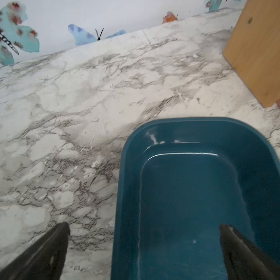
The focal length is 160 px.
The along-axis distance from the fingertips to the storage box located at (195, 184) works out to 105 millimeters.
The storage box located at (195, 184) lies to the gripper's right.
